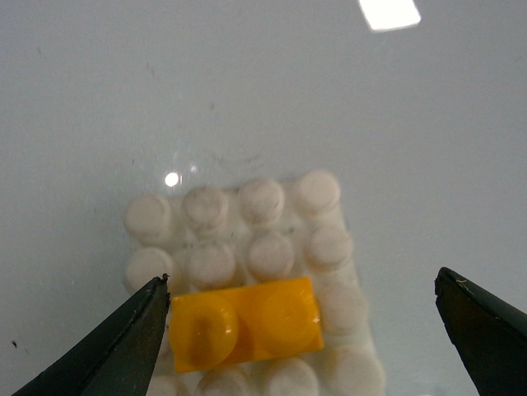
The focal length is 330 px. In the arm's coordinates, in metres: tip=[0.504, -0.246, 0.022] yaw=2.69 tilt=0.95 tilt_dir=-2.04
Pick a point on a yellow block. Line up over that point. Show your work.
Yellow block: pixel (268, 321)
Spot straight below the gripper: (282, 291)
Gap right in the image ≈ -0.006 m
Gap up in the image ≈ -0.012 m
Image right, in the arm's axes = (cos(yaw), sin(yaw)) = (cos(2.69), sin(2.69)) = (-0.900, 0.436)
Image up, in the arm's axes = (-sin(yaw), cos(yaw)) = (-0.436, -0.900)
Move = gap right · image right + gap up · image up = -0.006 · (-0.900, 0.436) + (-0.012) · (-0.436, -0.900) = (0.011, 0.008) m
New position = tip + move = (0.504, -0.246) + (0.011, 0.008) = (0.515, -0.238) m
Length of the move = √(0.011² + 0.008²) = 0.014 m
Already lined up (within 0.02 m)? 0.014 < 0.02, so yes
